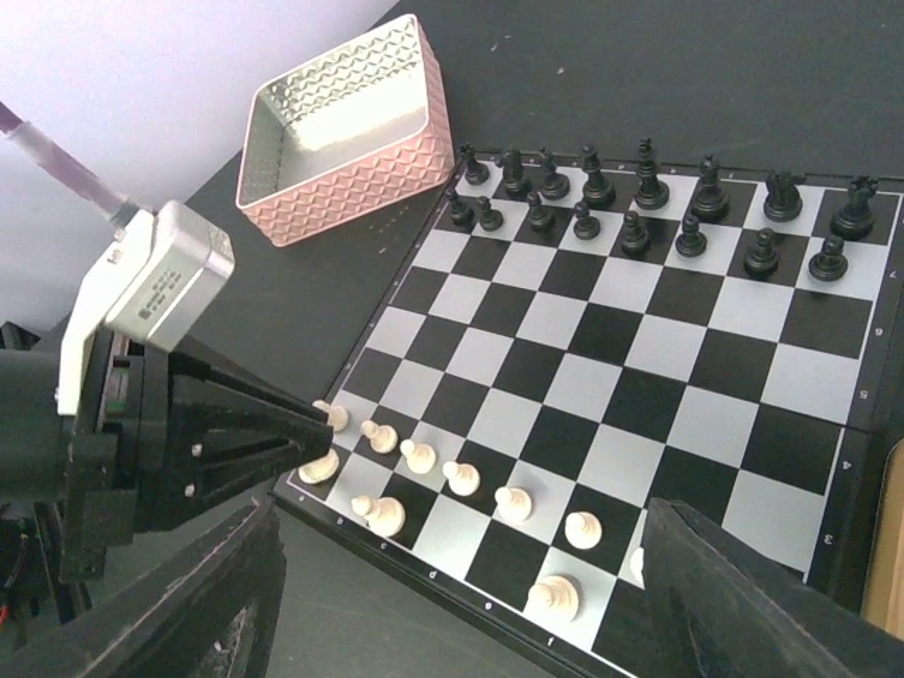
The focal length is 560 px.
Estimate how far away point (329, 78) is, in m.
0.52
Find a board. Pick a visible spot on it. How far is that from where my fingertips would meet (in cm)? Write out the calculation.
Where the fingertips would meet: at (462, 532), depth ≈ 9.6 cm
Board: at (603, 380), depth ≈ 27.9 cm
Ahead = object depth - fingertip depth = 27.9 - 9.6 = 18.3 cm
Right of the fingertips ≈ 7.7 cm
Down from the fingertips ≈ -1.3 cm
Distance = √(ahead² + right² + down²) = √(18.3² + 7.7² + (-1.3)²) = 19.9 cm
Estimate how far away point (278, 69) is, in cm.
63.6
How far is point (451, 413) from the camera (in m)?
0.30
